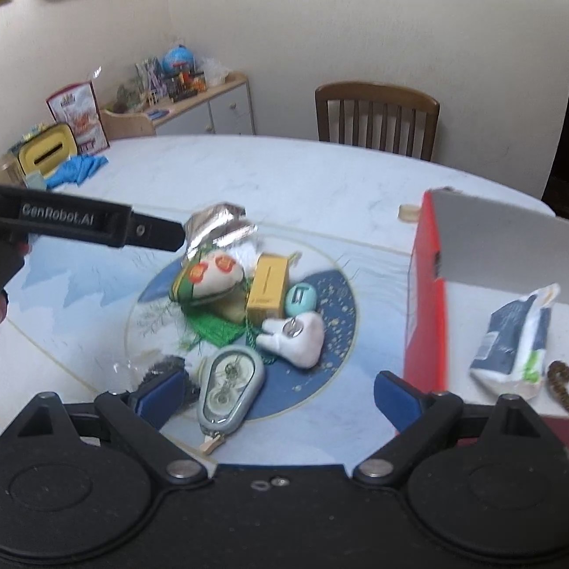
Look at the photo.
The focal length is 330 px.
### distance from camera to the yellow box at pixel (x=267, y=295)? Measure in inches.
12.0 inches

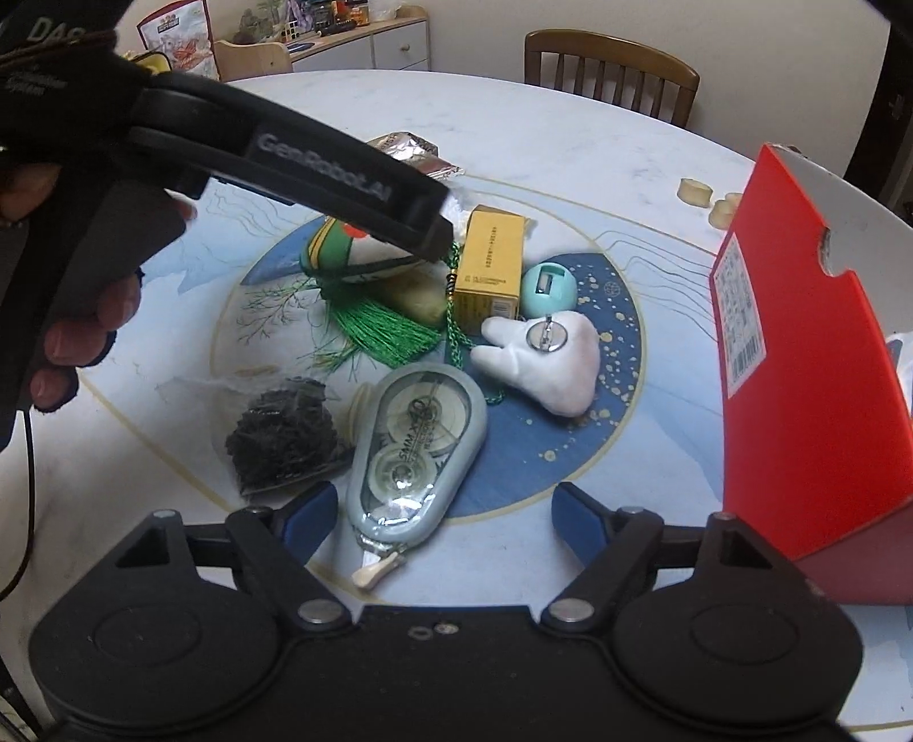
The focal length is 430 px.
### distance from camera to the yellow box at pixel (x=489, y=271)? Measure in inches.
7.8 inches

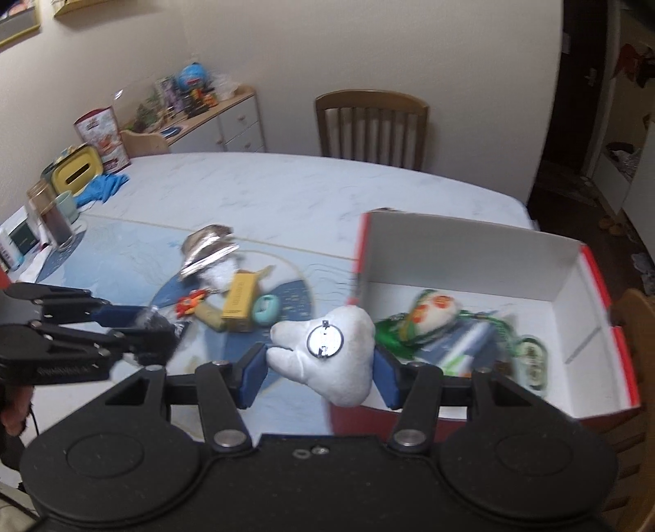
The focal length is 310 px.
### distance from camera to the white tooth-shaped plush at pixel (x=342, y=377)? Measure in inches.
5.1 inches

